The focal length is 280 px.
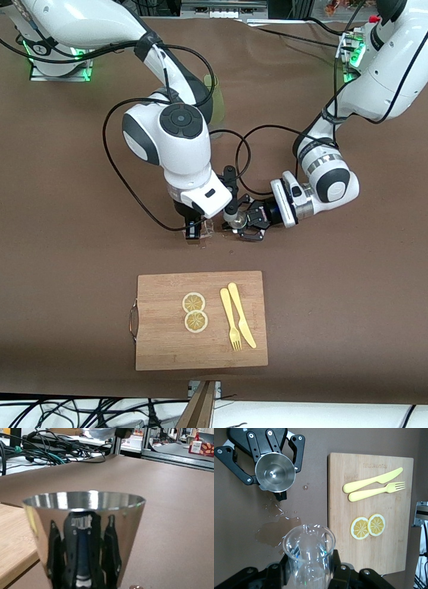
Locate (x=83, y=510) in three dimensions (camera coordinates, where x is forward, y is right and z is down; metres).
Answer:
(0.089, -0.008, 0.001)

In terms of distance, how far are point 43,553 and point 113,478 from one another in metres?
0.749

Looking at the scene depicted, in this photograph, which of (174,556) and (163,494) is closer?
(174,556)

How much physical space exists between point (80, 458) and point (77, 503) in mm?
1048

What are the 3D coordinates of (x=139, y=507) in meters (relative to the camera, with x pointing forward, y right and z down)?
(0.105, 0.013, 0.000)

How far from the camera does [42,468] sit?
2.714 ft

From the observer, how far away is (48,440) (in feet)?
3.908

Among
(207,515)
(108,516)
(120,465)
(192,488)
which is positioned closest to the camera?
(108,516)

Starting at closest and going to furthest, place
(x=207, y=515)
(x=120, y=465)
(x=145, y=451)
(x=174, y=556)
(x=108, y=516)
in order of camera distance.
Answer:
1. (x=108, y=516)
2. (x=174, y=556)
3. (x=207, y=515)
4. (x=120, y=465)
5. (x=145, y=451)

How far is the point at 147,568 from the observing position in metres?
0.343

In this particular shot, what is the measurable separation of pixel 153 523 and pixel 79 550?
0.417 metres

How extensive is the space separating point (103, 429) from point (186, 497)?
534mm

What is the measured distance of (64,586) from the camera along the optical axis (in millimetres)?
102

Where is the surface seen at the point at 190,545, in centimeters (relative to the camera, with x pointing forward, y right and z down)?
(42.8, 12.8, 5.6)

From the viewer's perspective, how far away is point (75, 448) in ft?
4.046

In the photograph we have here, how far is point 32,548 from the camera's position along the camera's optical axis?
318 mm

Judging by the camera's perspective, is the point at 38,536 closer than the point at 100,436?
Yes

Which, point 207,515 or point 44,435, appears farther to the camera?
point 44,435

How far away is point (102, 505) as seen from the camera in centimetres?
14.3

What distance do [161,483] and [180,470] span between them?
38.5 centimetres

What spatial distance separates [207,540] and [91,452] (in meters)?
0.943

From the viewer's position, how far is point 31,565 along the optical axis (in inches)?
12.22

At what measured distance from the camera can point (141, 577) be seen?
320 mm
